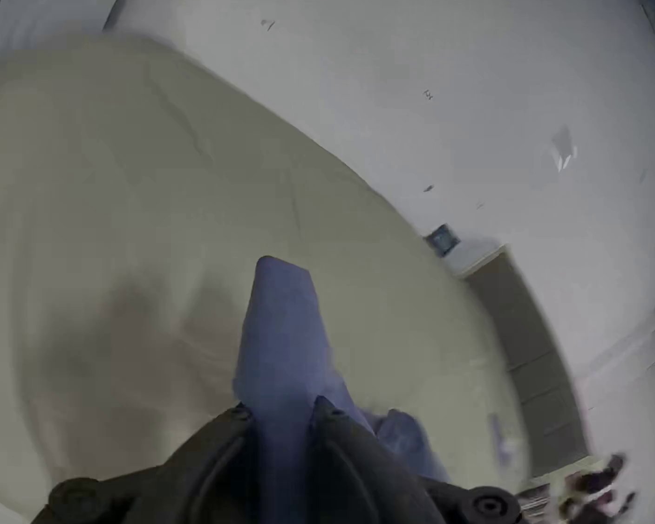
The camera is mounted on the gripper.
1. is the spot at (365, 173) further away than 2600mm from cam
No
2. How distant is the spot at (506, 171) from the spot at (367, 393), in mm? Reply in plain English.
Measured point to point, the spot at (367, 393) and the spot at (506, 171) are 1304mm apart.
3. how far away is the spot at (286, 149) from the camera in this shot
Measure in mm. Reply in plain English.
From the viewpoint of this photo, the spot at (286, 149) is 719mm away.
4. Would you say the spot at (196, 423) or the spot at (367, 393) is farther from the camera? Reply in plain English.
When the spot at (196, 423) and the spot at (367, 393) are compared by camera distance, the farther is the spot at (367, 393).
